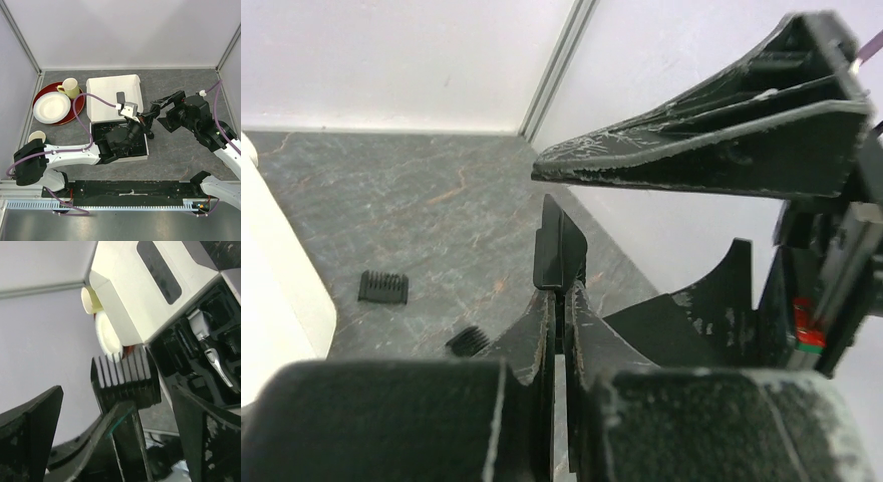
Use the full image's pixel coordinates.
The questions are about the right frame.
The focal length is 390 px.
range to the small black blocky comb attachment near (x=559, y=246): 13.3 centimetres
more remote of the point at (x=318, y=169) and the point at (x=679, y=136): the point at (x=318, y=169)
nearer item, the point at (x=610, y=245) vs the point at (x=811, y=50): the point at (x=811, y=50)
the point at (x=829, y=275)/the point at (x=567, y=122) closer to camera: the point at (x=829, y=275)
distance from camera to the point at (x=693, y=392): 3.2 centimetres
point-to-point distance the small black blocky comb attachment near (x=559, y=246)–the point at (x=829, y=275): 8.3 centimetres
